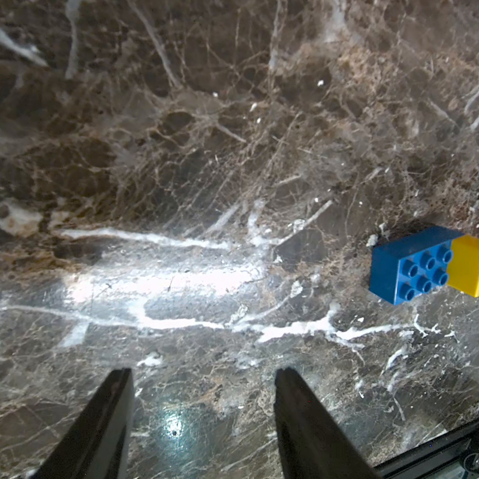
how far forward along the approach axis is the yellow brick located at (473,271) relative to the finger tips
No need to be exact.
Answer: 9 cm
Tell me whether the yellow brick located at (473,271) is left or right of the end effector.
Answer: right
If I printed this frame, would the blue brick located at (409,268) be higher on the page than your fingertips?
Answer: yes
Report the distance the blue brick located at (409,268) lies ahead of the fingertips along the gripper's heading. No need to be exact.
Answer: 8 cm
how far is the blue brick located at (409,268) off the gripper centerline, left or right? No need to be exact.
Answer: right by 13 cm
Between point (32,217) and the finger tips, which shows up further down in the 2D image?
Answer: the finger tips
